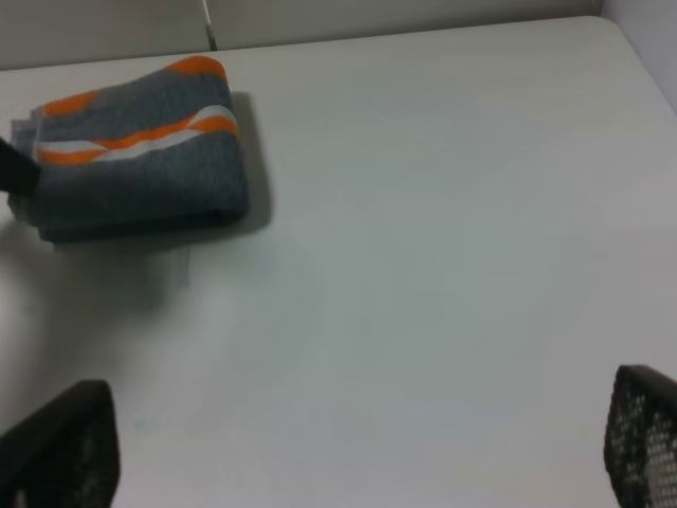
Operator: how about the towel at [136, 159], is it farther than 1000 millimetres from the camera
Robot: no
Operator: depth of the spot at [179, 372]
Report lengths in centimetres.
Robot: around 41.5 centimetres
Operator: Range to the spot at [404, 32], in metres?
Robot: around 0.670 metres
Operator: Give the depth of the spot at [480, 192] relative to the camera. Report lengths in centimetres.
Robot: around 50.2 centimetres
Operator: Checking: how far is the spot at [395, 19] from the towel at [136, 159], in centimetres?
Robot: around 31.8 centimetres
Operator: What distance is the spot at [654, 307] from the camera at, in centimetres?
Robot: around 42.1 centimetres
